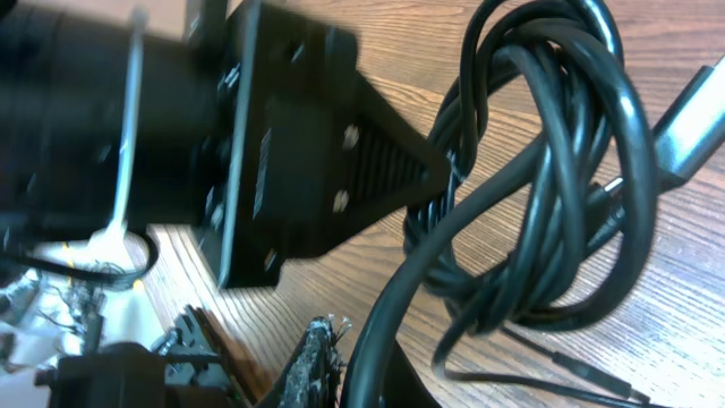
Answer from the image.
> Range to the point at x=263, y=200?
Depth: 77 mm.
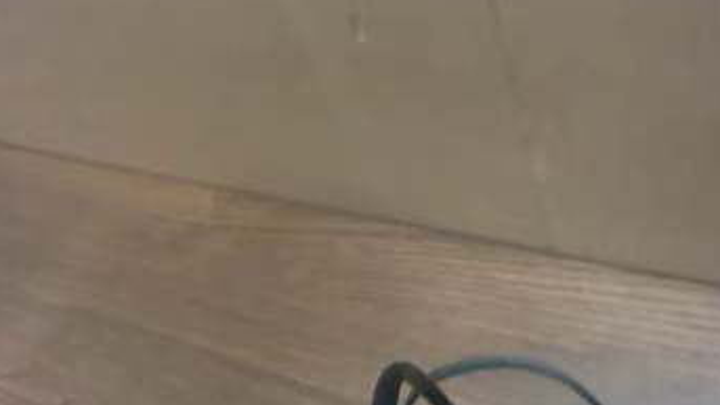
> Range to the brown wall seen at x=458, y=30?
Depth: 396 mm.
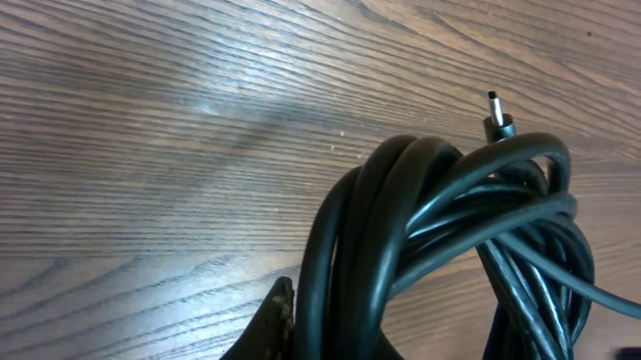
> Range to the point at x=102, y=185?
Depth: 157 mm.
